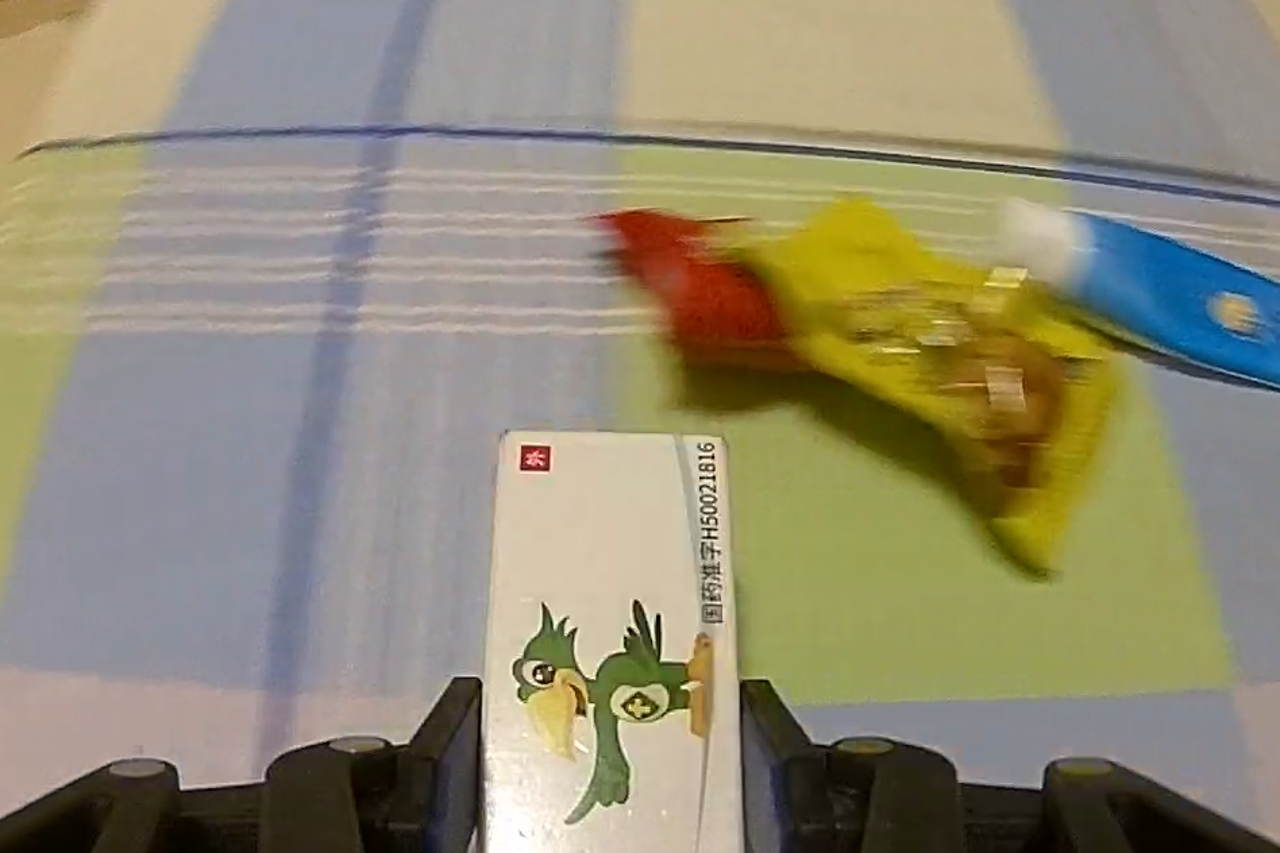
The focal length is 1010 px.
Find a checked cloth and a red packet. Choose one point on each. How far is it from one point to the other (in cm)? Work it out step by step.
Checked cloth: at (396, 3), depth ≈ 32.2 cm
Red packet: at (687, 274), depth ≈ 22.8 cm
Gap in the image plane ≈ 15.0 cm
Depth gap = 32.2 - 22.8 = 9.4 cm
Distance = √(gap in the image plane² + depth gap²) = √(15.0² + 9.4²) = 17.7 cm
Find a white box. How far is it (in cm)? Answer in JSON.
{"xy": [608, 683], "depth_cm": 14.4}
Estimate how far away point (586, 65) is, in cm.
30.7
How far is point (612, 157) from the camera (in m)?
0.29
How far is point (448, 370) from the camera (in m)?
0.25
